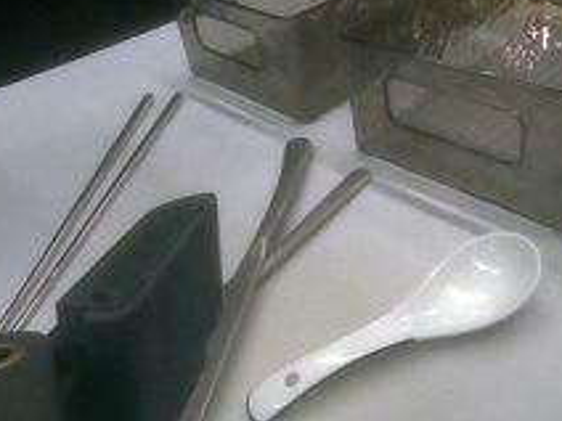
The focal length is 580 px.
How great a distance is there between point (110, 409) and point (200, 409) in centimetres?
16.8

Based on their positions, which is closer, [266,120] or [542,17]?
[266,120]

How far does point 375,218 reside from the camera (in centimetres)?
30.7

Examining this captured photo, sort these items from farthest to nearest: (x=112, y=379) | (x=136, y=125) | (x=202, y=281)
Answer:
(x=136, y=125)
(x=202, y=281)
(x=112, y=379)

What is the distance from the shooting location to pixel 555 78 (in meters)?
0.389

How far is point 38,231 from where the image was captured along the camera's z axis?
1.160 feet

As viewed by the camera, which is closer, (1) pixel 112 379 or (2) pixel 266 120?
(1) pixel 112 379

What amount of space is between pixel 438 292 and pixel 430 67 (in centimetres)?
11.0

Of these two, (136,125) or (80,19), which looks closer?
(136,125)

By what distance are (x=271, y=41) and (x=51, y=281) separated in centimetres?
19.3

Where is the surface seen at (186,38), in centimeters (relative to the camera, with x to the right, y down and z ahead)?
(-7.3, -13.7, 46.5)

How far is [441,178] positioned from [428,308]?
0.306 feet

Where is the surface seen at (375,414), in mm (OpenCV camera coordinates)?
(36, 77, 218)

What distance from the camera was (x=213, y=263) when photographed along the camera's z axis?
0.099 metres

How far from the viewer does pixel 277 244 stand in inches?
11.83

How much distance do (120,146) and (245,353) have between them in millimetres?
215

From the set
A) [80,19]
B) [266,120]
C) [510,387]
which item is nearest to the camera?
[510,387]

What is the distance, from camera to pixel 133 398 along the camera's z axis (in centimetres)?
7.4

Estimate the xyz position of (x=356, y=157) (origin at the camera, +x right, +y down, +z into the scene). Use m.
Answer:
(0.048, -0.033, 0.356)

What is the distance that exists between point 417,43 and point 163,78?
0.750ft

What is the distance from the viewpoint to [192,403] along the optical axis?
236 mm

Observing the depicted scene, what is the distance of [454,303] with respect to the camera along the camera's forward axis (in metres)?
0.249

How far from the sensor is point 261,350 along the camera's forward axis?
0.253 metres
